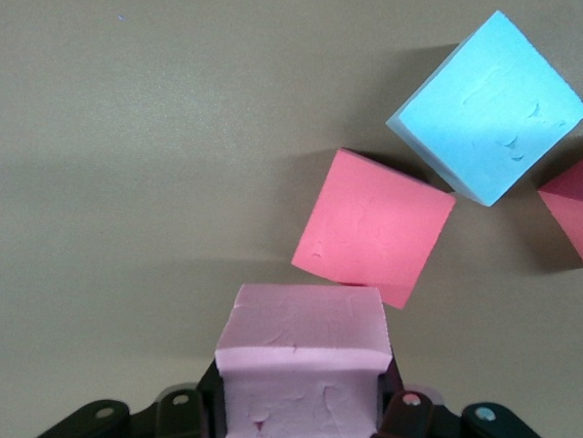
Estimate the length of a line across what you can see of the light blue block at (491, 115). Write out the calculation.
True size ≈ 6.1 cm
Endpoints: (440, 64), (536, 160)
Size in pixels = √((536 - 440)² + (160 - 64)²) = 136 px
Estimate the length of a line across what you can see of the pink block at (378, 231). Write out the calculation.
True size ≈ 5.8 cm
Endpoints: (316, 205), (429, 254)
Size in pixels = √((429 - 316)² + (254 - 205)²) = 123 px
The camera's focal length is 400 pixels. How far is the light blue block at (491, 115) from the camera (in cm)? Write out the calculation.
Distance from the camera = focal length × true size / size in pixels = 400 × 6.1 / 136 = 17.9 cm
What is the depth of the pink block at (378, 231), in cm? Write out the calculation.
Distance from the camera = focal length × true size / size in pixels = 400 × 5.8 / 123 = 18.9 cm
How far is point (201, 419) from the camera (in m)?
0.104
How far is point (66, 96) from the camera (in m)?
0.239
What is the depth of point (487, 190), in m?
0.182
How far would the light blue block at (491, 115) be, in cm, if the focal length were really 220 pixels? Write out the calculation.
Distance from the camera = focal length × true size / size in pixels = 220 × 6.1 / 136 = 9.9 cm
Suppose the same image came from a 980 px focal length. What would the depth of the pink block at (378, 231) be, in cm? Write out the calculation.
Distance from the camera = focal length × true size / size in pixels = 980 × 5.8 / 123 = 46.2 cm
